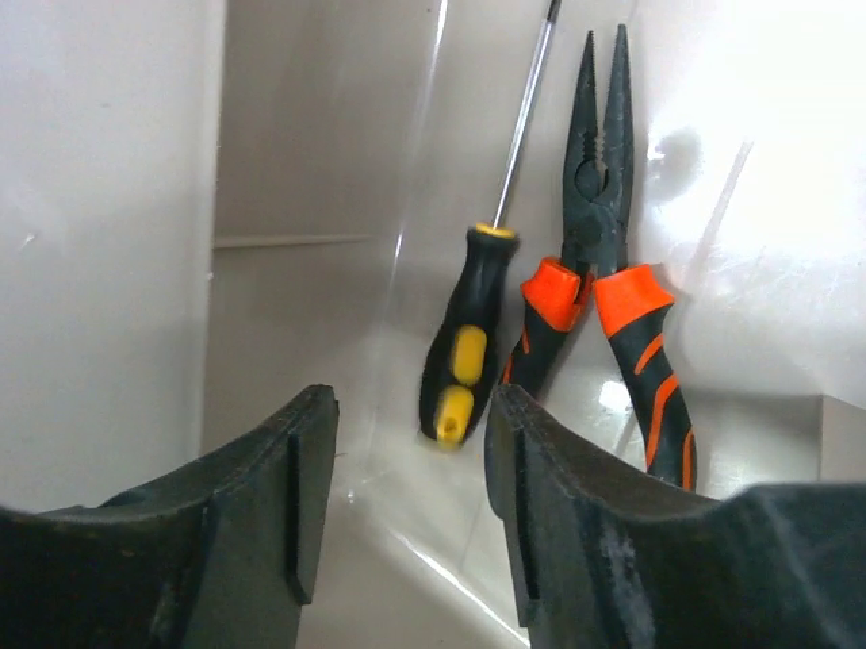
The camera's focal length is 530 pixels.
Measured from the fingertips, the yellow-and-black screwdriver at (462, 365) is 4.5 cm away.
